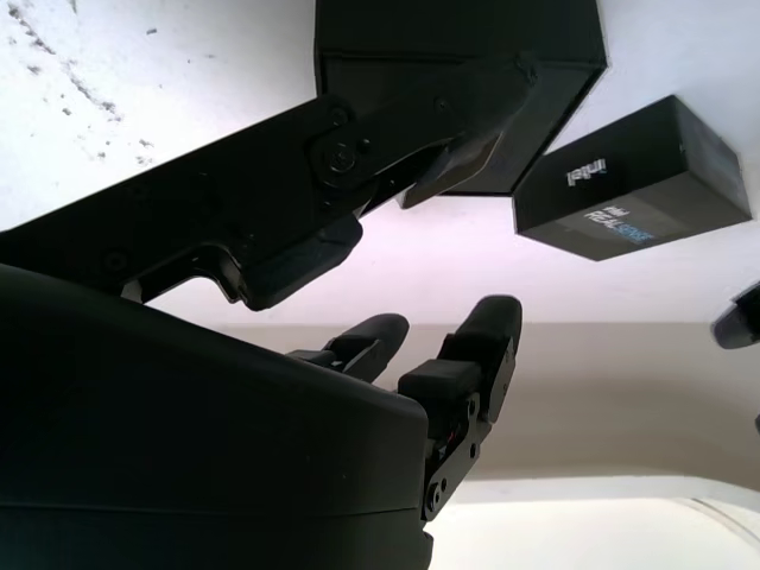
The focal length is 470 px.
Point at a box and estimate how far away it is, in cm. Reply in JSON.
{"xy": [650, 181], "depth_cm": 21.4}
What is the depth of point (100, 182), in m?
0.27
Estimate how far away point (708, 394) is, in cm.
73.7
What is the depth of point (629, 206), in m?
0.23
